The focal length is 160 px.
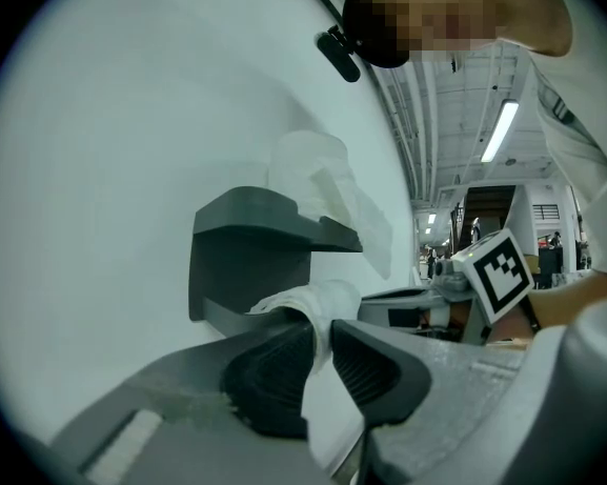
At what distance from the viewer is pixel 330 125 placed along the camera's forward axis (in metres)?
0.319

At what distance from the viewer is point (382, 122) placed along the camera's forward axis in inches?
38.43

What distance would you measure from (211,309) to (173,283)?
0.041m

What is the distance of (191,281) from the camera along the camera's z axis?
126 mm

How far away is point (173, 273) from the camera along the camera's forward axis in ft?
0.380

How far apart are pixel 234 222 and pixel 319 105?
36.5cm

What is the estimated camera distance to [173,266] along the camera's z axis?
116 mm

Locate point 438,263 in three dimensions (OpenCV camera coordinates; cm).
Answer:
(16.8, 2.8, 16.0)

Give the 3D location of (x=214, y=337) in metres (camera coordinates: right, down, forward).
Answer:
(-0.091, 0.096, 0.138)

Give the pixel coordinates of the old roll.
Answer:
(304, 306)

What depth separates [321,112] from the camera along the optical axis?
289 mm

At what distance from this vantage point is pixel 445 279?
0.443 feet

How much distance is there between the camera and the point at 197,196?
13.0 centimetres

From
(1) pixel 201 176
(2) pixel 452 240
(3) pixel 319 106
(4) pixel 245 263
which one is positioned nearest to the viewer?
(1) pixel 201 176

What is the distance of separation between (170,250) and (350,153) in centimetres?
46.0

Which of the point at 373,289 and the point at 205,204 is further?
the point at 373,289

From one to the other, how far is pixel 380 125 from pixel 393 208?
58.9 cm

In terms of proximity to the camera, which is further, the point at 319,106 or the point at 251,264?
the point at 319,106
